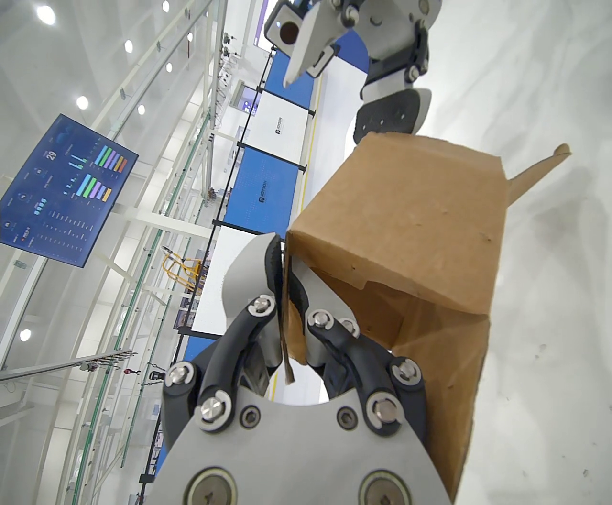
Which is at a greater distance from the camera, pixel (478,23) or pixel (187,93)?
pixel (187,93)
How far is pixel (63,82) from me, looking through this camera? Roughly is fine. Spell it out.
three hundred thirty-seven centimetres
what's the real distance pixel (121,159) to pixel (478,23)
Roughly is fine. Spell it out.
three hundred sixty-four centimetres
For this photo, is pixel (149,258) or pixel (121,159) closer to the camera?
pixel (121,159)
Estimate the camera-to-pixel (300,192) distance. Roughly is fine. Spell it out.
three hundred sixty-one centimetres
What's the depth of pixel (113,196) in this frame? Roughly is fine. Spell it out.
two hundred sixty-eight centimetres
